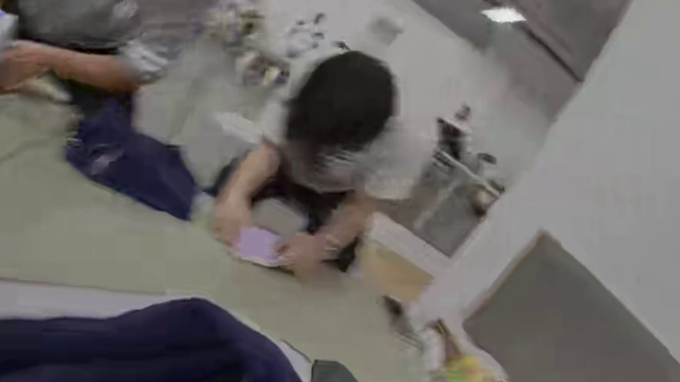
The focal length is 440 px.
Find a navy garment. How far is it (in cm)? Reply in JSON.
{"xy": [122, 159], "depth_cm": 77.0}
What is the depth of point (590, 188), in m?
1.062
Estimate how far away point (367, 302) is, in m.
1.010
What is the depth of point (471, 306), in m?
1.099
